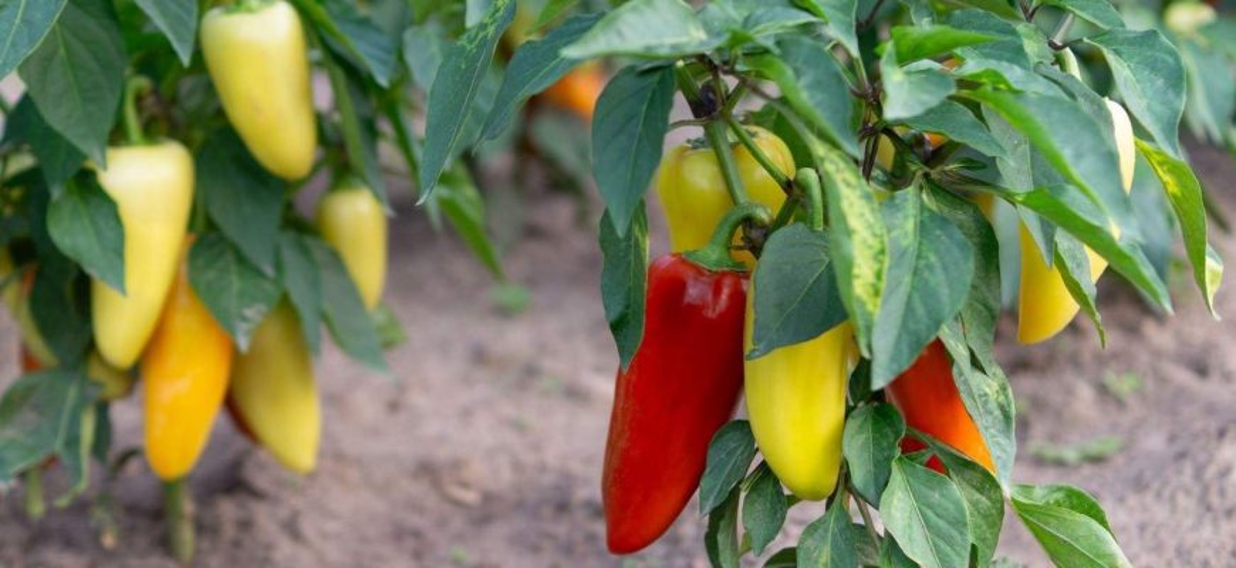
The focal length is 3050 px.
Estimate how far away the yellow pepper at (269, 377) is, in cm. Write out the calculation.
Opposite edges: (276, 306), (307, 473)
True span ≈ 8.2 cm
Span in pixels = sqrt((307 - 276)^2 + (473 - 306)^2) = 170 px
Depth = focal length * true span / span in pixels = 3050 * 8.2 / 170 = 147.1 cm
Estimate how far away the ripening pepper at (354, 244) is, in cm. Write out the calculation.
Opposite edges: (320, 199), (381, 297)
True span ≈ 5.6 cm
Span in pixels = sqrt((381 - 320)^2 + (297 - 199)^2) = 115 px
Depth = focal length * true span / span in pixels = 3050 * 5.6 / 115 = 148.5 cm
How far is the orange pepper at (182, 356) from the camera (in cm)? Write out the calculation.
Opposite edges: (185, 259), (161, 480)
True span ≈ 10.3 cm
Span in pixels = sqrt((185 - 161)^2 + (480 - 259)^2) = 222 px
Depth = focal length * true span / span in pixels = 3050 * 10.3 / 222 = 141.5 cm
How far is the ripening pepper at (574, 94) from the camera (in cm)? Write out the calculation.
Opposite edges: (596, 62), (574, 115)
True span ≈ 4.1 cm
Span in pixels = sqrt((596 - 574)^2 + (115 - 62)^2) = 57 px
Depth = focal length * true span / span in pixels = 3050 * 4.1 / 57 = 219.4 cm
